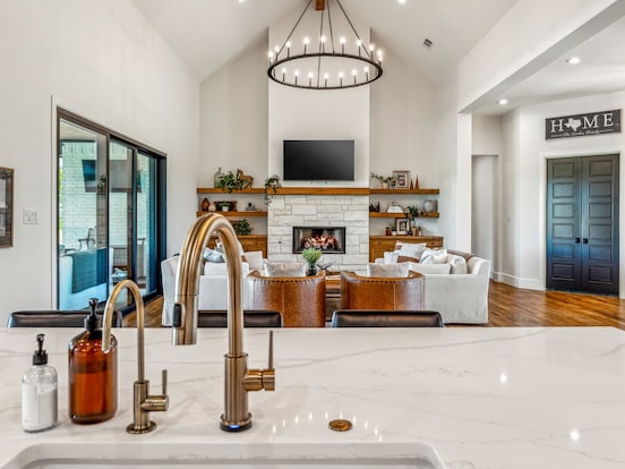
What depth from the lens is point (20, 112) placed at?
3.46 meters

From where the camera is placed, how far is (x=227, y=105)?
8652 mm

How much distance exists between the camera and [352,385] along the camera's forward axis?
1030 millimetres

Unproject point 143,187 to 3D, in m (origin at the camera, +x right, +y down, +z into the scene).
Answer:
(-2.23, -0.62, 6.20)

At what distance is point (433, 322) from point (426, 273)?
3432 mm

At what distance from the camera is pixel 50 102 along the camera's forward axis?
3841 mm

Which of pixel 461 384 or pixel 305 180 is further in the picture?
pixel 305 180

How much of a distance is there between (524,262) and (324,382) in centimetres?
771

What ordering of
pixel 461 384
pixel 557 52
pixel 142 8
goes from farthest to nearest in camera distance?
pixel 142 8
pixel 557 52
pixel 461 384

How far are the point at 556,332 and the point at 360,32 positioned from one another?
25.5ft

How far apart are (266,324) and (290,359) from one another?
0.50m

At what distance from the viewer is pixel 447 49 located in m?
7.06

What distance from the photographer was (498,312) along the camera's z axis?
5.89 meters

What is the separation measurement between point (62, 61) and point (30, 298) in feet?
6.59

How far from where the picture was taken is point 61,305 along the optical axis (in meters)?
4.19

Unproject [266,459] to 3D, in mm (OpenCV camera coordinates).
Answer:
(-76, 373, 779)

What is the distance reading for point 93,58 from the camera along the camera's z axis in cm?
455

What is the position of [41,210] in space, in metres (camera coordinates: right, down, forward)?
(-2.16, -0.19, 3.75)

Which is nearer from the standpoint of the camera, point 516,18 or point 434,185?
point 516,18

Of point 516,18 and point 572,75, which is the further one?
point 572,75

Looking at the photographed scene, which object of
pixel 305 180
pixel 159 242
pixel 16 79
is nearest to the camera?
pixel 16 79

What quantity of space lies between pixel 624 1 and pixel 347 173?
5.04 m

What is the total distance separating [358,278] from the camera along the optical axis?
13.9 ft
